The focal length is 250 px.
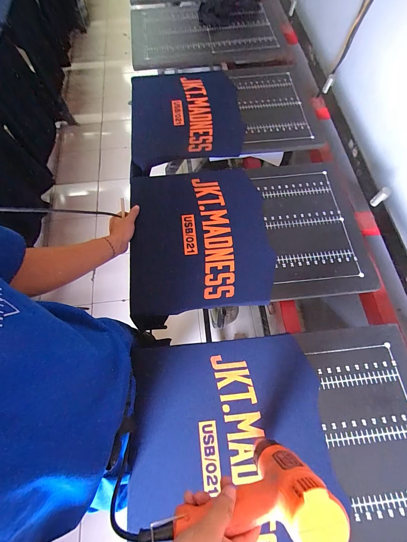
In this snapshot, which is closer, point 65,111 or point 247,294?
point 247,294

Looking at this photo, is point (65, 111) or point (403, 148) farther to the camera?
point (65, 111)

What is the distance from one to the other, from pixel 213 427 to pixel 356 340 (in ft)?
1.174

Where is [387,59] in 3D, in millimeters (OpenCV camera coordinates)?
(694, -799, 963)

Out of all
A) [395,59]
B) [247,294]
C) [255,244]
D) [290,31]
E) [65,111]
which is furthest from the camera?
[65,111]

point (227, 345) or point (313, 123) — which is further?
point (313, 123)

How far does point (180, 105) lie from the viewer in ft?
3.044

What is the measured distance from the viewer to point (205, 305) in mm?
600

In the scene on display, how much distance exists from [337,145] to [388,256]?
51.7 cm

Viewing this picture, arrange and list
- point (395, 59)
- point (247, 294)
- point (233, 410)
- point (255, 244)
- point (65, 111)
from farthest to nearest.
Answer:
point (65, 111), point (395, 59), point (255, 244), point (247, 294), point (233, 410)

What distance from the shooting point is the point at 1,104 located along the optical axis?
111.3 centimetres

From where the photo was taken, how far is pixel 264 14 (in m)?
1.169

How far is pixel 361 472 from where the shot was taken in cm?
47.4

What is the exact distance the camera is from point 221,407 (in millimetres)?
515

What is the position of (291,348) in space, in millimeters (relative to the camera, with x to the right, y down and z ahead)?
(191, 168, 550)

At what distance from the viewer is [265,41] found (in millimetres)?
1051

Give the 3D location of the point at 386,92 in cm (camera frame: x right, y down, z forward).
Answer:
(80.0, -78.1, 111.2)

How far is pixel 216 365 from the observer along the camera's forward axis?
54.7 centimetres

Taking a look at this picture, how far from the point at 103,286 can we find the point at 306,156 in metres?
1.307

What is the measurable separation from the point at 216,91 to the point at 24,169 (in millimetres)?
990

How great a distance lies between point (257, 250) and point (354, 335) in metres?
0.294

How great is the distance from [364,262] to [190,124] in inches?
27.86

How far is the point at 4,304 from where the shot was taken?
10.02 inches
